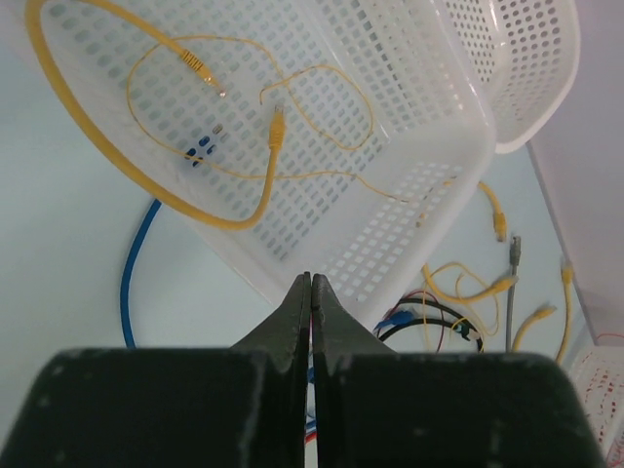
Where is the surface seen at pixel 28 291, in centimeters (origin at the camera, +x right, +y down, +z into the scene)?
(-20.3, 3.8, 26.6)

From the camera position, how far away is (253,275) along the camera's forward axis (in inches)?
9.35

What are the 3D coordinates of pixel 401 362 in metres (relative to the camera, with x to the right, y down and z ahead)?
(0.008, 0.011, 0.034)

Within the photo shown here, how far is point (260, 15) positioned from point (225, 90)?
0.07 m

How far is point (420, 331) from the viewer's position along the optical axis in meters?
0.47

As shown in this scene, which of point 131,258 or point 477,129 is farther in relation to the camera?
point 477,129

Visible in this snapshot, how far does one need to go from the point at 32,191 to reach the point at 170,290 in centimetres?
12.0

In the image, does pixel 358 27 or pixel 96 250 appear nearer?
pixel 96 250

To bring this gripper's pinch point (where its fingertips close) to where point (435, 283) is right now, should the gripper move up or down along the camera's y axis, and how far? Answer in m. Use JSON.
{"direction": "down", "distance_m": 0.041}

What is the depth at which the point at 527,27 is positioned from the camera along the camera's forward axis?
471 mm

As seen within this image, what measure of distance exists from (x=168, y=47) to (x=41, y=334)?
234mm

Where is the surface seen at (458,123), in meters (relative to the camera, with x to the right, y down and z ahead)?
(0.136, -0.108, 0.359)

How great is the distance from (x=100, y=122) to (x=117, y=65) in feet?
0.39

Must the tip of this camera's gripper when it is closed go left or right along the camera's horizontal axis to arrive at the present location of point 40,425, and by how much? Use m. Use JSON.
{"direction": "left", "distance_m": 0.020}

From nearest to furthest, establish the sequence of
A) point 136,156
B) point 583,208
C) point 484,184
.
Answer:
1. point 136,156
2. point 484,184
3. point 583,208

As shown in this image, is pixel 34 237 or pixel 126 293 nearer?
pixel 34 237

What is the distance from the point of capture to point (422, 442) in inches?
1.17

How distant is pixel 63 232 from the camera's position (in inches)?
10.78

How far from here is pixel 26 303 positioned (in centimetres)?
26.6

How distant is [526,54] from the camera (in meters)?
0.48

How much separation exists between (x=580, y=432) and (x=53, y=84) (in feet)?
0.71

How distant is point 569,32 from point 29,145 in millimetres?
559

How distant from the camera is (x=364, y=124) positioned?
396 millimetres

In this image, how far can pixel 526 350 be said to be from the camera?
23.88 inches

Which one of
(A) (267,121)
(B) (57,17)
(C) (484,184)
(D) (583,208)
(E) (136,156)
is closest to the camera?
(E) (136,156)

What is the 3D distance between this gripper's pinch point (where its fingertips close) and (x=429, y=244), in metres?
0.20

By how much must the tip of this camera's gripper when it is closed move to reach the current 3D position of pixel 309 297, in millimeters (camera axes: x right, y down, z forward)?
(0, 1, -35)
